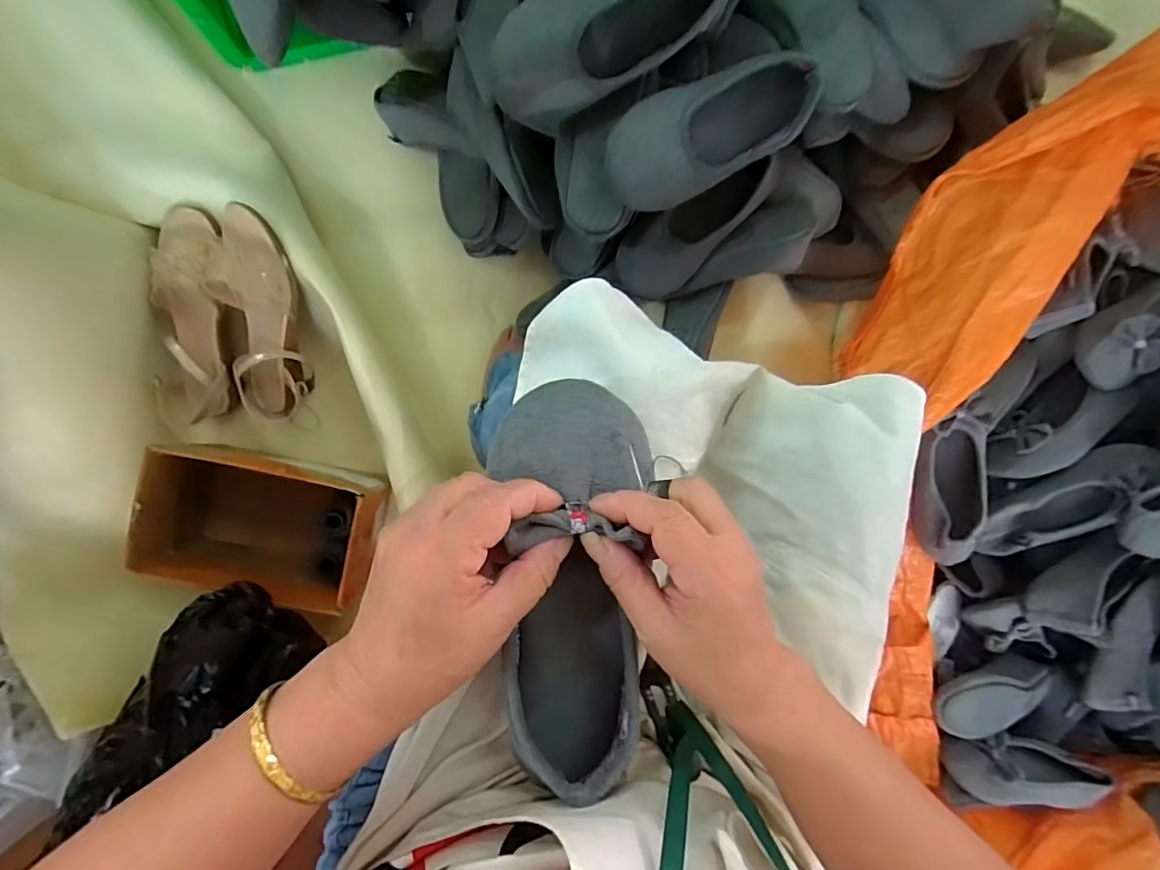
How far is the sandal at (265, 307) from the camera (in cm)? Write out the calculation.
Edges: (228, 203), (290, 417)
True size parallel to the image plane ~ 26.6 cm
Size in the image = sqrt((290 - 228)**2 + (417 - 203)**2) = 223 px
Focal length ~ 550 px
Depth = focal length * true size / size in the image = 550 * 26.6 / 223 = 65.6 cm
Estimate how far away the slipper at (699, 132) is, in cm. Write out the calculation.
Edges: (608, 179), (816, 74)
True size parallel to the image plane ~ 23.1 cm
Size in the image = sqrt((816 - 608)**2 + (179 - 74)**2) = 233 px
Depth = focal length * true size / size in the image = 550 * 23.1 / 233 = 54.5 cm
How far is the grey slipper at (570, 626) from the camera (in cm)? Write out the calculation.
Edges: (564, 378), (600, 802)
True size parallel to the image plane ~ 23.3 cm
Size in the image = sqrt((600 - 564)**2 + (802 - 378)**2) = 426 px
Depth = focal length * true size / size in the image = 550 * 23.3 / 426 = 30.1 cm
